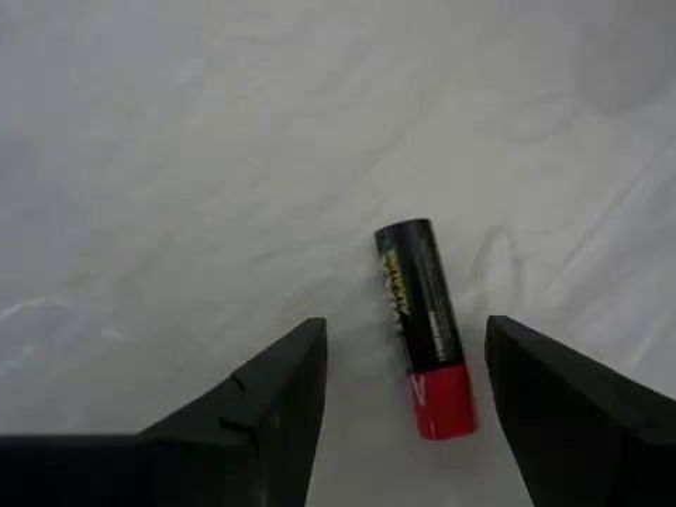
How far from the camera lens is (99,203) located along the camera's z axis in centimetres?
12.2

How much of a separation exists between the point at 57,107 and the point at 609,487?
14.9cm

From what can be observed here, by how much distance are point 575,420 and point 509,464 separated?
0.178 ft

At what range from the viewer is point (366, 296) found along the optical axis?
11.9 centimetres

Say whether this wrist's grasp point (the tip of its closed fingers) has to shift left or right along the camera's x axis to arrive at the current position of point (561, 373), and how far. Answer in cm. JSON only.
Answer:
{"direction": "right", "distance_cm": 2.0}

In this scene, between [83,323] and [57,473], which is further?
[83,323]

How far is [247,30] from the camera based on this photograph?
0.131 metres

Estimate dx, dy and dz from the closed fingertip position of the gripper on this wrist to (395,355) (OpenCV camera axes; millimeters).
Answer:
(-2, 6, 8)

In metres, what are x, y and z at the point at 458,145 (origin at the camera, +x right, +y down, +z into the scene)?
(0.034, -0.030, 0.126)

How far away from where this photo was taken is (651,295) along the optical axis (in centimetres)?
11.9

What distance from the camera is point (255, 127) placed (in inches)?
4.96

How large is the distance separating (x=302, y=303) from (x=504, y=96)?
0.270 ft

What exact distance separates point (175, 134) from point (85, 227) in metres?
0.034

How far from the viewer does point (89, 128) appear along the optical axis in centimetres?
12.5

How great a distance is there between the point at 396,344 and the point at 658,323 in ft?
0.237

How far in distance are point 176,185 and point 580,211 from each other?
111 millimetres

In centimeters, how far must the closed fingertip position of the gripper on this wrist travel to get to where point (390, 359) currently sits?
1.1

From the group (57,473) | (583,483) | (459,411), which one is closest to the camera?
(57,473)

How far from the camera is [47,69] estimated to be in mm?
128

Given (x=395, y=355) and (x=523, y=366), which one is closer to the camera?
(x=523, y=366)

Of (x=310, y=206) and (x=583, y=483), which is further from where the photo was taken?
(x=310, y=206)

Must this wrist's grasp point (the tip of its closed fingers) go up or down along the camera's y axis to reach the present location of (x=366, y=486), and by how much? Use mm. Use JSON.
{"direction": "down", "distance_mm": 37}

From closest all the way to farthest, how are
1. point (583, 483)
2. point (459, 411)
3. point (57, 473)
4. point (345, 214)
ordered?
point (57, 473)
point (583, 483)
point (459, 411)
point (345, 214)

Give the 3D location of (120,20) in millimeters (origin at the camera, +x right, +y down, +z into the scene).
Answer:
(-61, -65, 131)

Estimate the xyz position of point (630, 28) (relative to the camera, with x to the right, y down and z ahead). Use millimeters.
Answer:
(89, -68, 133)

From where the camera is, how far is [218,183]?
4.86 inches

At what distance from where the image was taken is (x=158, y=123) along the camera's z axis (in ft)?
0.413
